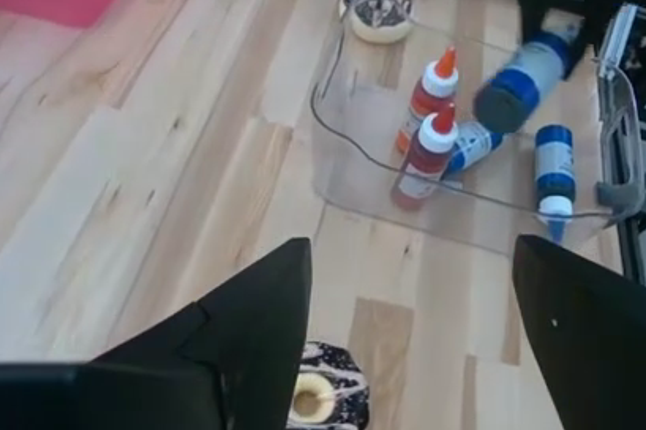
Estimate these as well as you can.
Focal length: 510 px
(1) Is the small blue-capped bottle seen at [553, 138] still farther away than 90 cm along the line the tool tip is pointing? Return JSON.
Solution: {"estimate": false}
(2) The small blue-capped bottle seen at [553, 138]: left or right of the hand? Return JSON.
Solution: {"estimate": "right"}
